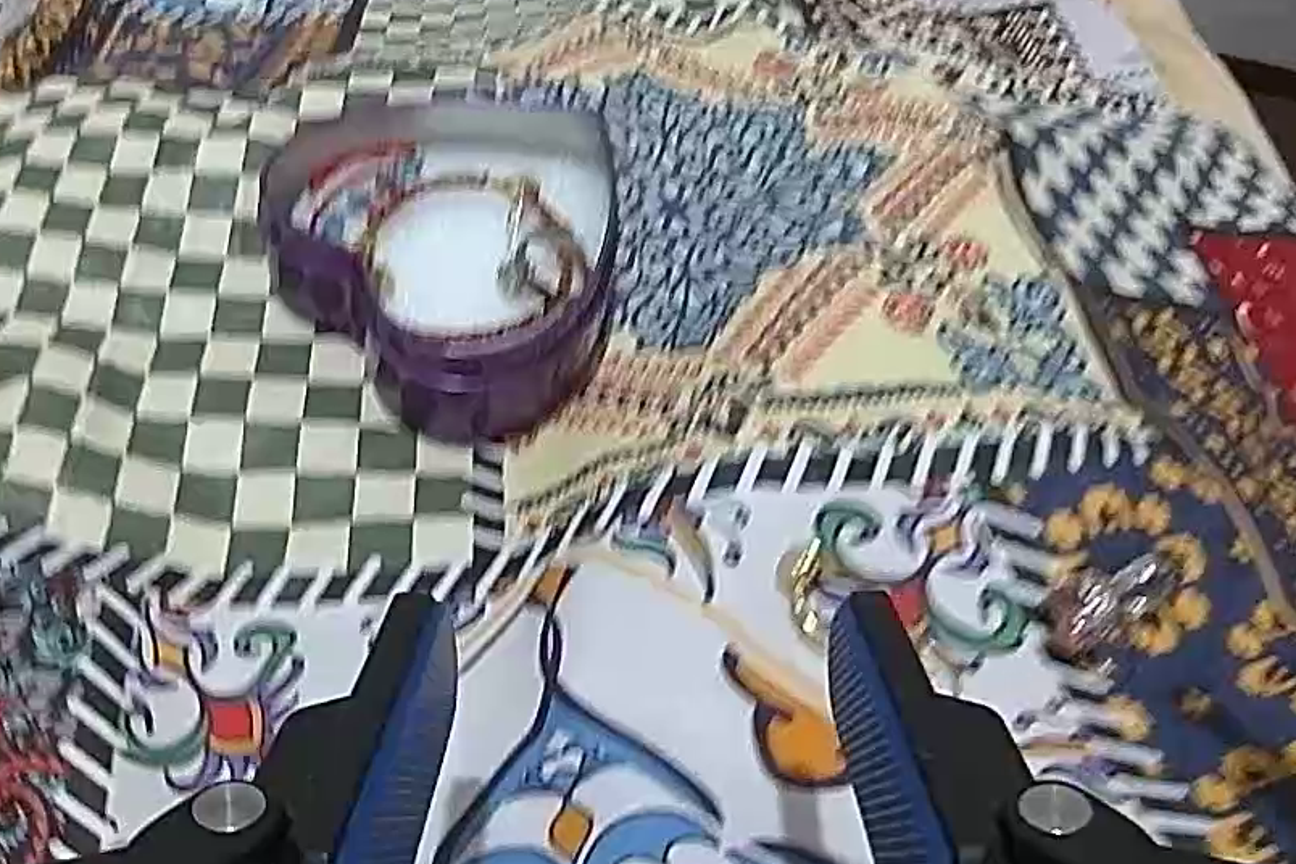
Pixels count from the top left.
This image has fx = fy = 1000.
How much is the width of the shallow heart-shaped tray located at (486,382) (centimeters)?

Close to 9.1 centimeters.

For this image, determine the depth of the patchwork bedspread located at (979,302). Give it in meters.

0.259 meters, roughly.

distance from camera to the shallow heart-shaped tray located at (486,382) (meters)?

I'd estimate 0.239 meters.

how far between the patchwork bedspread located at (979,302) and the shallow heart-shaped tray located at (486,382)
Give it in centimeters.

Around 13.2 centimeters, point to point.

